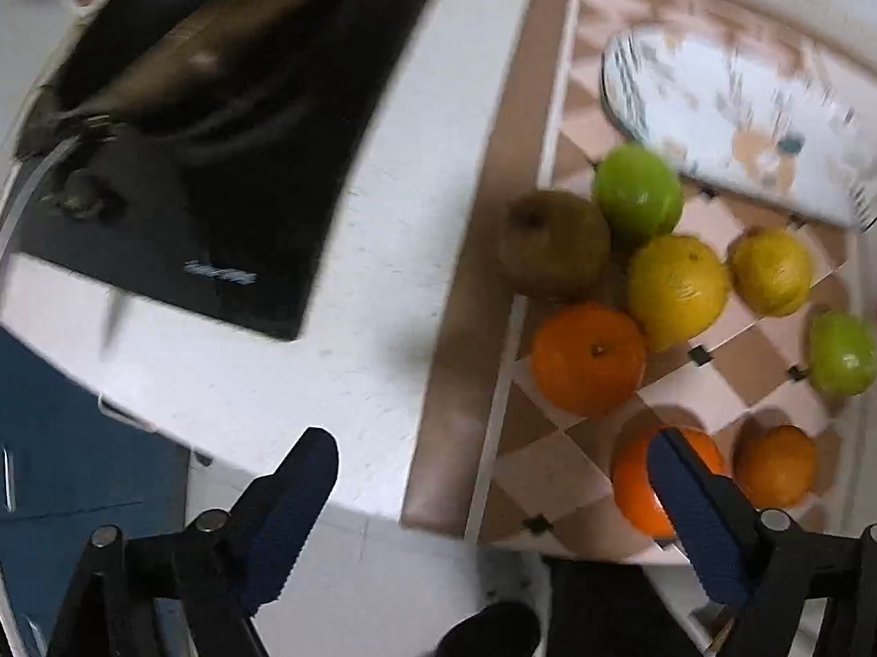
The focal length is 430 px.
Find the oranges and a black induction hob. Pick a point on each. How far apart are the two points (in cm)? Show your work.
Oranges: pixel (588, 360), depth ≈ 18.8 cm
Black induction hob: pixel (224, 202), depth ≈ 26.1 cm
Gap in the image plane ≈ 26.1 cm
Depth gap = 26.1 - 18.8 = 7.3 cm
Total distance = √(gap in the image plane² + depth gap²) = √(26.1² + 7.3²) = 27.1 cm
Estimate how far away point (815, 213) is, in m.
0.24
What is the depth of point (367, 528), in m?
0.92
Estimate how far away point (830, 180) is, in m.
0.24
